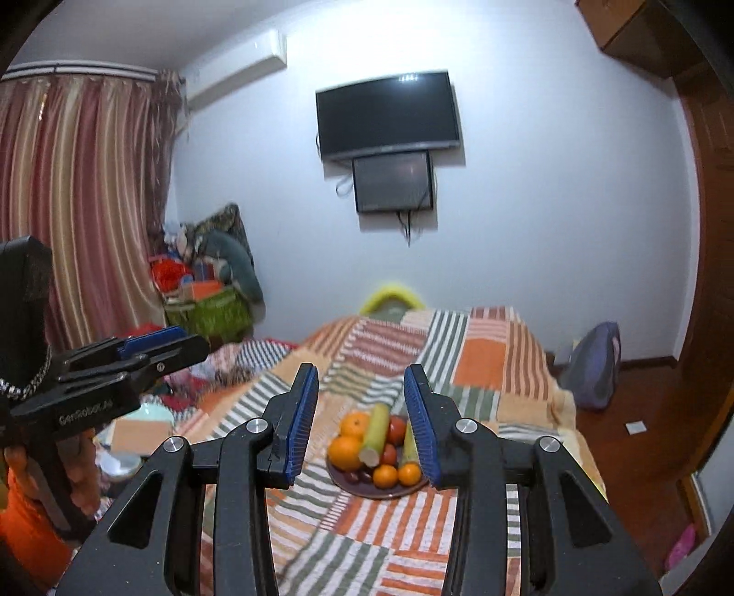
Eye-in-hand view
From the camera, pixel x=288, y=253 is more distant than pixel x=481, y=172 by 0.46 meters.
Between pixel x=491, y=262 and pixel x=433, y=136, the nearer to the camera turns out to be pixel x=433, y=136.
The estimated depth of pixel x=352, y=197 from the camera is 1.44 meters.
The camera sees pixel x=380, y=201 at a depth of 1.33 meters.
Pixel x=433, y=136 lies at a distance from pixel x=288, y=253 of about 1.05 meters.
